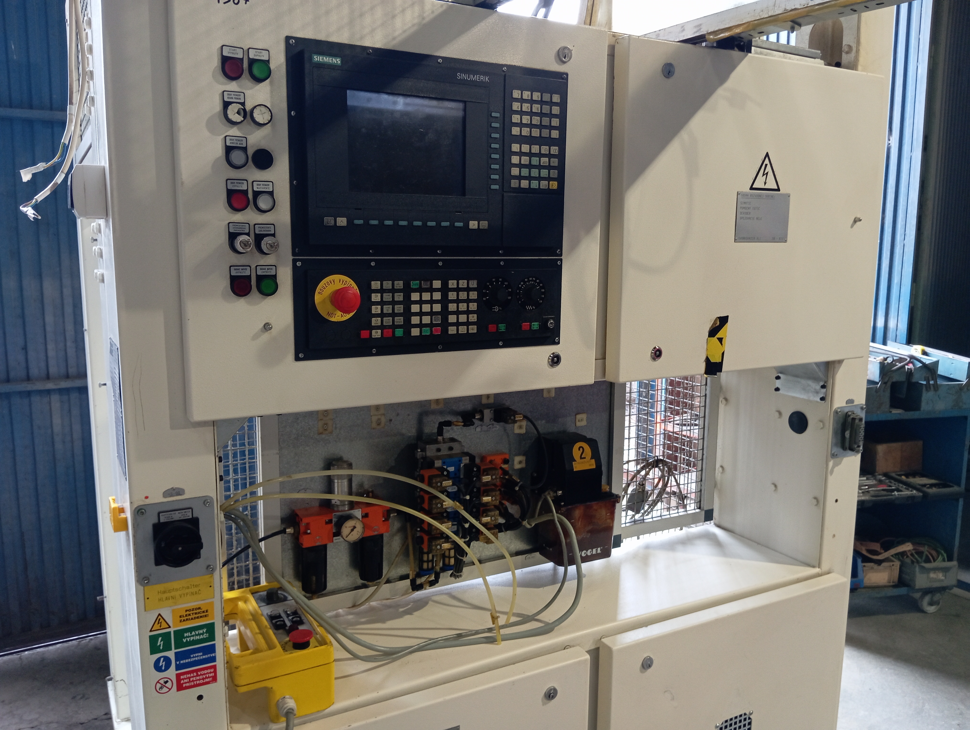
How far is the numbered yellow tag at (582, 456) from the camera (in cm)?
177.6
